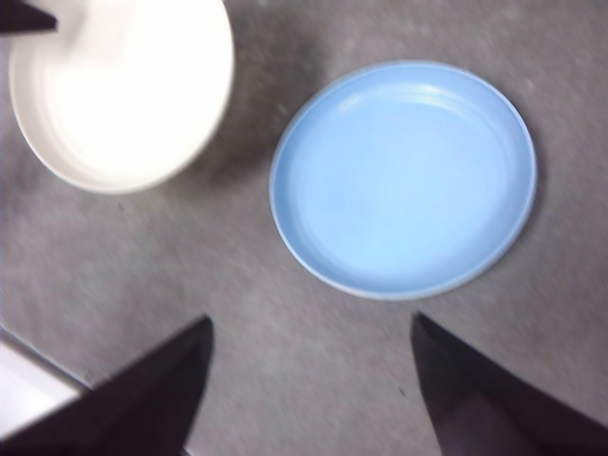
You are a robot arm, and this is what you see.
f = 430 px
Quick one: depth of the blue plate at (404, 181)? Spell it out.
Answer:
Three hundred forty-seven millimetres.
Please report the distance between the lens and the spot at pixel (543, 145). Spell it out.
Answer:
Three hundred thirty millimetres.
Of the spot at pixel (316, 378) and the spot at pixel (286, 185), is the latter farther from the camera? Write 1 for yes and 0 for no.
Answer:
1
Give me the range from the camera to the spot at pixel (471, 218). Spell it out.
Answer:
Three hundred twenty millimetres.
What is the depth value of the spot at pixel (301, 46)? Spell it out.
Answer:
Four hundred thirty-four millimetres.
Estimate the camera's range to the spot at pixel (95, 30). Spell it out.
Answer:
Three hundred sixty-two millimetres.
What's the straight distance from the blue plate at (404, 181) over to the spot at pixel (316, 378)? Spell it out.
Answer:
One hundred sixty-eight millimetres.
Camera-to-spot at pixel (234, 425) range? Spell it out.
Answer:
Three hundred twenty-four millimetres.
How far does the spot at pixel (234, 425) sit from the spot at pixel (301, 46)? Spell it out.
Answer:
Three hundred fifty-three millimetres.
